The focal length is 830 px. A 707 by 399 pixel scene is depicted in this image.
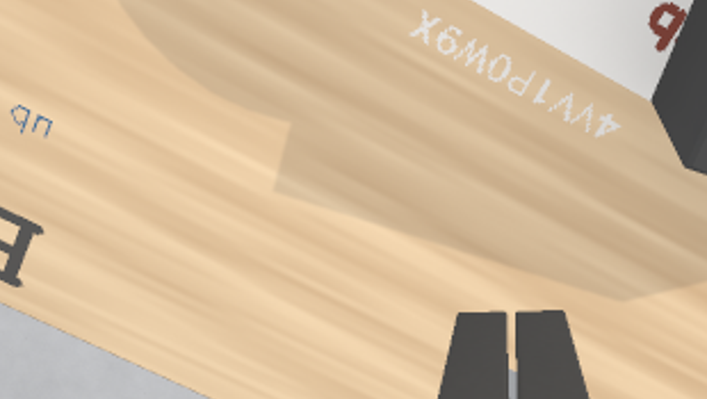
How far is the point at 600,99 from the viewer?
158 mm

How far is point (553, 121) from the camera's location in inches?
6.37

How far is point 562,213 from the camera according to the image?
0.555 feet

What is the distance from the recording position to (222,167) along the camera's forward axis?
17.9cm

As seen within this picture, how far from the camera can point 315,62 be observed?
0.166 metres

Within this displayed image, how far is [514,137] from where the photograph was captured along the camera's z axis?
0.165 meters

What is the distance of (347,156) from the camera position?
173 millimetres
